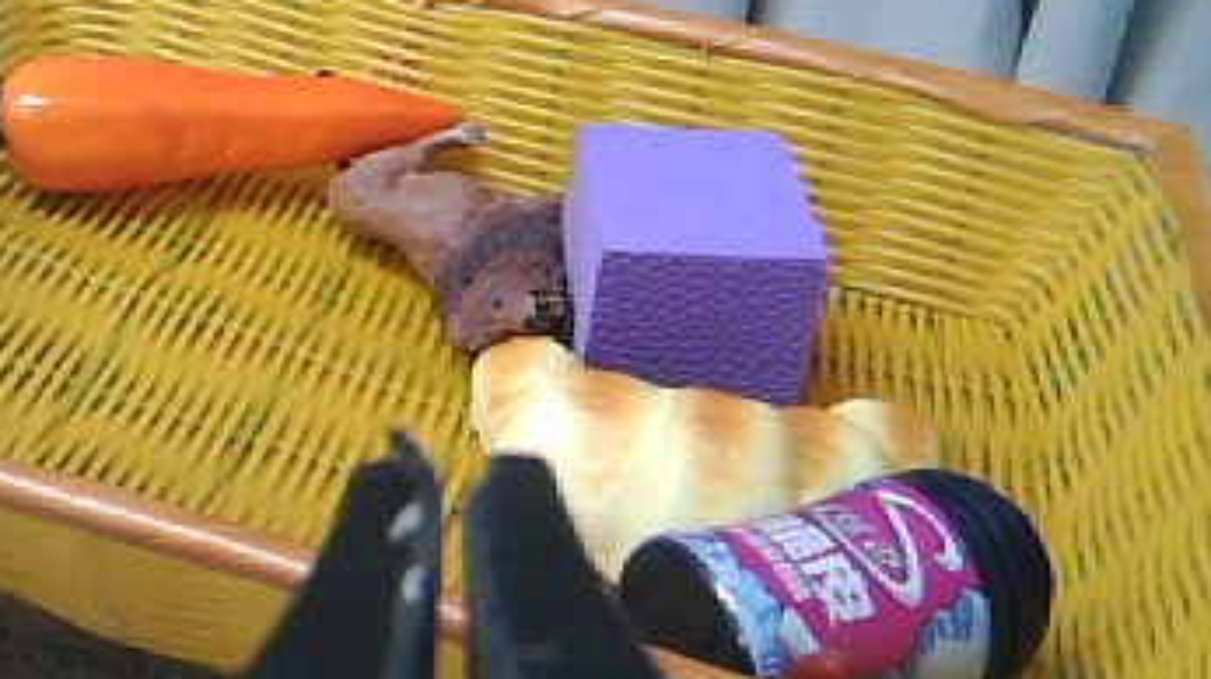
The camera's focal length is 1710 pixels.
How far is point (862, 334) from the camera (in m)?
0.506
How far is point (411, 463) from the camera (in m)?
0.113
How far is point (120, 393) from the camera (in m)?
0.438
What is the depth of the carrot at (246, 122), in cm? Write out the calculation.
True size: about 13.4 cm
Opposite edges: (1, 122), (453, 122)
Size in pixels = 453 - 1 = 452 px
Distance from the camera = focal length * true size / size in pixels = 1710 * 13.4 / 452 = 50.7 cm
